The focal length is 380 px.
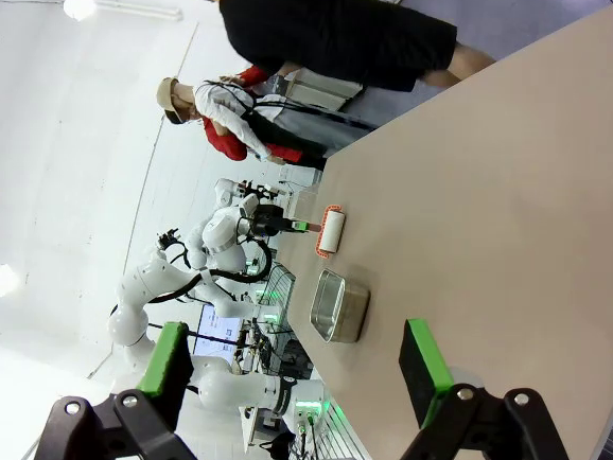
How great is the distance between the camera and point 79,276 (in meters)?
4.184

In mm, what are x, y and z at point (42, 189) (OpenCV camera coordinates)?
(-3280, -503, 3972)

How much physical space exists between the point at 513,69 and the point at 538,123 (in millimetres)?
106

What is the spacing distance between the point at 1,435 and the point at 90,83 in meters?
4.111

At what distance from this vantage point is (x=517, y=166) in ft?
1.268

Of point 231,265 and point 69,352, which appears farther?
point 69,352

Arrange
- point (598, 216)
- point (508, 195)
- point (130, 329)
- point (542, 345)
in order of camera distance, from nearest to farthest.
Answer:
point (598, 216) < point (542, 345) < point (508, 195) < point (130, 329)

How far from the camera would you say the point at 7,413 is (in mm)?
2545

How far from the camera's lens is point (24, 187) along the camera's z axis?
3889 millimetres

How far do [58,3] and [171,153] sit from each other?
9.200 feet

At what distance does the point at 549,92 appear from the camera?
0.345 meters

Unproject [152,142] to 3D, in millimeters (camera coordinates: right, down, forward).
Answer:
(-1900, -1076, 4383)

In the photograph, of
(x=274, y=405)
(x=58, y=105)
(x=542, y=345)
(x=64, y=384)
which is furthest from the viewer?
(x=58, y=105)

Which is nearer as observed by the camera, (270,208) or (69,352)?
(270,208)

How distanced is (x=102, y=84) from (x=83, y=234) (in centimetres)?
190.6

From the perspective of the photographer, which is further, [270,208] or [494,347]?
[270,208]

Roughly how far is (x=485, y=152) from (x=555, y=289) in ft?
0.731

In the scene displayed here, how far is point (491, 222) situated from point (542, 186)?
0.086 metres

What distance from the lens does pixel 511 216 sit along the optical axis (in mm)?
381

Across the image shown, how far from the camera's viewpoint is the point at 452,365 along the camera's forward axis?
41.3 centimetres

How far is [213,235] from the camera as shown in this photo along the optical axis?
1.081m

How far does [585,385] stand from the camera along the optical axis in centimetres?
23.0

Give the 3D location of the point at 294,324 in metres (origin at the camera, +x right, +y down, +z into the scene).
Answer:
(-0.039, 0.304, 1.203)
